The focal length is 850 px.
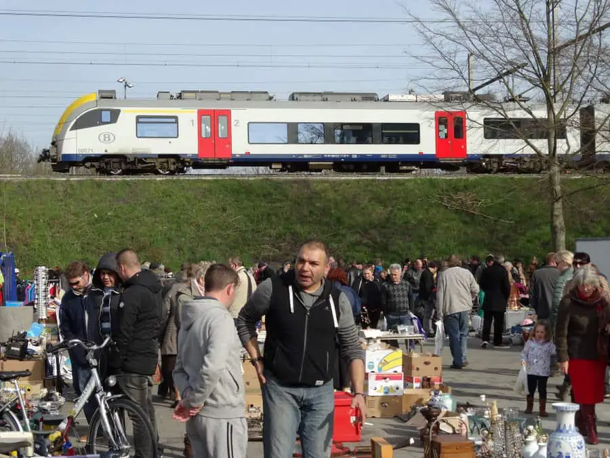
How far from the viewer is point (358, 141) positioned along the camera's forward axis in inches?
1342

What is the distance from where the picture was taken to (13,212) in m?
31.9

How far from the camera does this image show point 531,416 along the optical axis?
956cm

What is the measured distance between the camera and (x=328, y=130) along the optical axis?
1325 inches

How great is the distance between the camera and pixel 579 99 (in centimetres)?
1967

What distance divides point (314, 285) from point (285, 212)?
27859 millimetres

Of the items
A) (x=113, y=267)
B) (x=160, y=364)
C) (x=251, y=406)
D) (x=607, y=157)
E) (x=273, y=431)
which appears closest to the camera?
(x=273, y=431)

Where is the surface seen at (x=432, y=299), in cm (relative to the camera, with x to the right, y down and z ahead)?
(280, 154, 1856)

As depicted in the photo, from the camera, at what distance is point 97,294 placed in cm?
802

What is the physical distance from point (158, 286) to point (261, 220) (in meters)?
25.7

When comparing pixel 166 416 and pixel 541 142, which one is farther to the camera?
pixel 541 142

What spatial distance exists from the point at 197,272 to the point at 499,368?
544cm

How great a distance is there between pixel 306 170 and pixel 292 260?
344 inches

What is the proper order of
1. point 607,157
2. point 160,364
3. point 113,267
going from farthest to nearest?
point 607,157 > point 160,364 > point 113,267

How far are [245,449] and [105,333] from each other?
8.64 ft

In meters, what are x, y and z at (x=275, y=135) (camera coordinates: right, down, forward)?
(-1.15, -3.66, 33.19)

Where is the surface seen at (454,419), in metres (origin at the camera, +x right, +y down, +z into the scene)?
(1.36, 1.73, 7.68)

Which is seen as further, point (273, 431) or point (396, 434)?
point (396, 434)

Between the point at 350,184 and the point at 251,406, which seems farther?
the point at 350,184

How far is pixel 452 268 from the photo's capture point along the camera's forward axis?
44.8 feet

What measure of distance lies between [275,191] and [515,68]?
51.2 ft

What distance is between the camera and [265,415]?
542cm

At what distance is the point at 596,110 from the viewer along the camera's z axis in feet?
73.2
